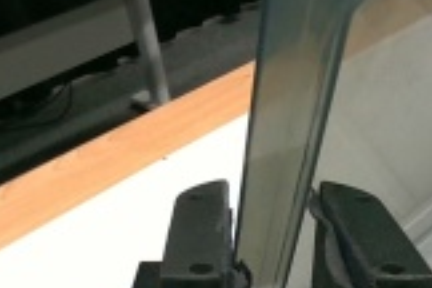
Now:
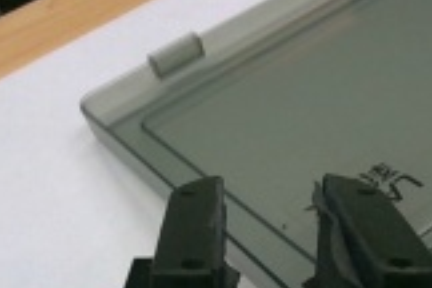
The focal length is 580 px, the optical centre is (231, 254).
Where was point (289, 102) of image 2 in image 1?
hidden
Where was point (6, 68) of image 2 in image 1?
out of view
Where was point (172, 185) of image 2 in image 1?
out of view
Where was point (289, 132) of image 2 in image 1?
out of view
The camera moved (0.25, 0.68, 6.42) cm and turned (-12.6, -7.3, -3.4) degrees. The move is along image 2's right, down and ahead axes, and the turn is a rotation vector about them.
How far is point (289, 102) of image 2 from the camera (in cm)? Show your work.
Match in image 1: hidden, so can't triangulate
Depth by eye ≈ 19.2 cm
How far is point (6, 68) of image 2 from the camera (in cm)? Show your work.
Match in image 1: out of view, so can't triangulate
Depth by eye ≈ 28.4 cm
